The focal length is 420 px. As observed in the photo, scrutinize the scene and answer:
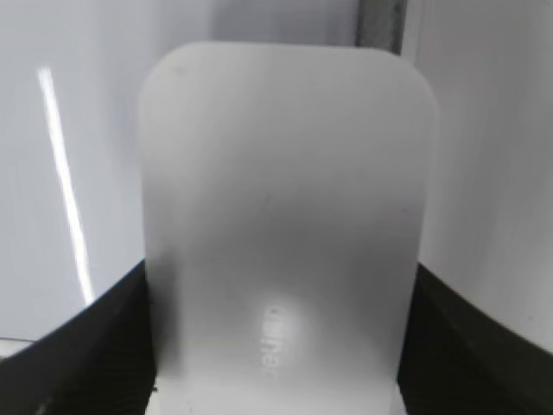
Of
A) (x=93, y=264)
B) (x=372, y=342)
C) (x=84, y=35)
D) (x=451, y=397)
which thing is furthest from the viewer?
(x=93, y=264)

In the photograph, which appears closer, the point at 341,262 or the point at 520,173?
the point at 341,262

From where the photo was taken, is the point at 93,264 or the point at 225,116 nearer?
the point at 225,116

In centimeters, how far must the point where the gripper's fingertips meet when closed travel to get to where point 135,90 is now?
8.5

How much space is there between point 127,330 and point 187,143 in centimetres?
4.0

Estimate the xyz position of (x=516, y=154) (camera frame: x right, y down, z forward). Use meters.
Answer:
(0.084, -0.013, 0.152)

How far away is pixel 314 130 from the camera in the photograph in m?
0.089

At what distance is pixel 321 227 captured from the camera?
0.094 meters

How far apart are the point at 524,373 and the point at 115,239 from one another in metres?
0.152

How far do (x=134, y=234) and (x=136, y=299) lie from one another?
85 millimetres

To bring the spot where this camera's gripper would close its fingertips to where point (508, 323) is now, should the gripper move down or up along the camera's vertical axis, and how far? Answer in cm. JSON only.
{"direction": "down", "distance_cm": 2.9}

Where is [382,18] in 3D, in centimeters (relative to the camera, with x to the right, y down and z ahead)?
(3.2, -5.4, 13.3)

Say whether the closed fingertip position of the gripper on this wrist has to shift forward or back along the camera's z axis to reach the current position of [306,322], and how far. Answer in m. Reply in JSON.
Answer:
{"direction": "back", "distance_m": 0.021}

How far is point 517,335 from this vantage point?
7.7 cm

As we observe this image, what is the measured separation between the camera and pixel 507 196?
158mm

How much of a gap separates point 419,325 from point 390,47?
0.087m

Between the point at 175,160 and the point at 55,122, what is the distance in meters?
0.094

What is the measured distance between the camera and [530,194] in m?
0.156

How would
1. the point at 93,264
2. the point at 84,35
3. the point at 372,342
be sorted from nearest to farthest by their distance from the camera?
the point at 372,342
the point at 84,35
the point at 93,264

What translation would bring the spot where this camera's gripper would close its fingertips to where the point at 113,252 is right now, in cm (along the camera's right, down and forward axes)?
(-6.7, 0.0, 5.6)

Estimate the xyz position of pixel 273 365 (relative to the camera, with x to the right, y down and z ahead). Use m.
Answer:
(-0.001, 0.043, 0.104)

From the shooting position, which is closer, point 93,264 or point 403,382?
point 403,382

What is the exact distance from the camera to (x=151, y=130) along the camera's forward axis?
0.089 metres

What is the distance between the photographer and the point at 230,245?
95 mm

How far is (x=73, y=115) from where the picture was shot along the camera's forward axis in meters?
0.157

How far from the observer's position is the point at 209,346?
0.339 ft

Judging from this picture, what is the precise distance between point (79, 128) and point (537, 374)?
0.512ft
